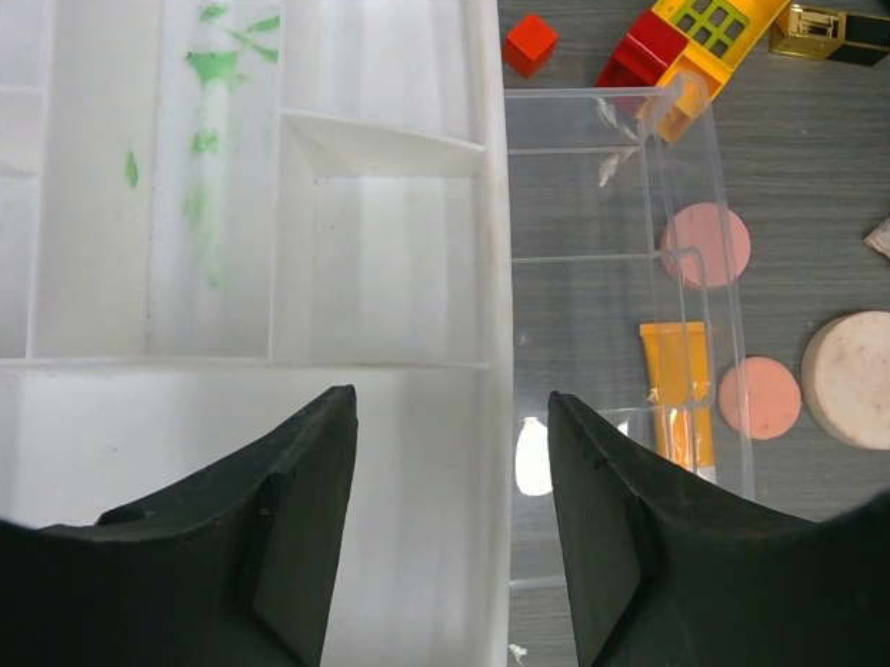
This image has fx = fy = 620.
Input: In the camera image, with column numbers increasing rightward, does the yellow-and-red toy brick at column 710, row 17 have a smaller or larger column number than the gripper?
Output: Larger.
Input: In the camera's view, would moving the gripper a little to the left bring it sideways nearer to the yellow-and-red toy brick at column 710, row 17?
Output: No.
